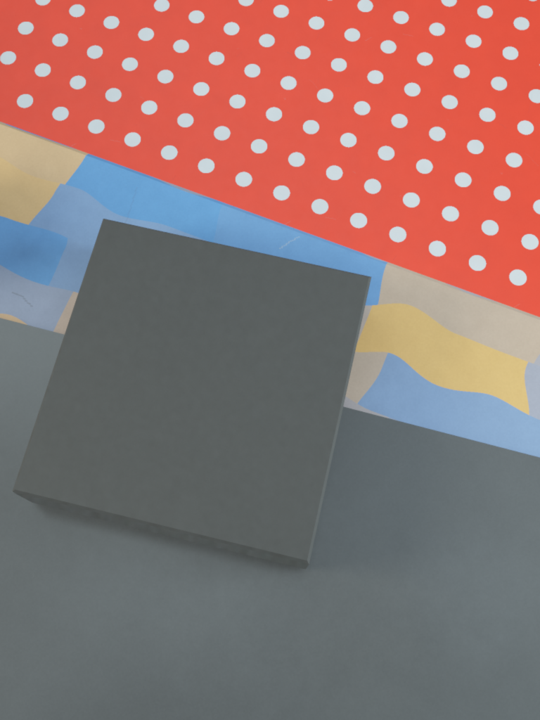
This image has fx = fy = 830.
please estimate depth for the box seen at (197, 393)
A: 26 centimeters
B: 18 centimeters
C: 8 centimeters
D: 12 centimeters
Answer: A
Determine whether point (243, 479) is positioned at a distance of less than 60 centimeters from the camera.
A: No
B: Yes
Answer: B
Can you tell how much farther the camera is from point (325, 149) than from point (429, 450)?
A: 92 centimeters
B: 166 centimeters
Answer: A
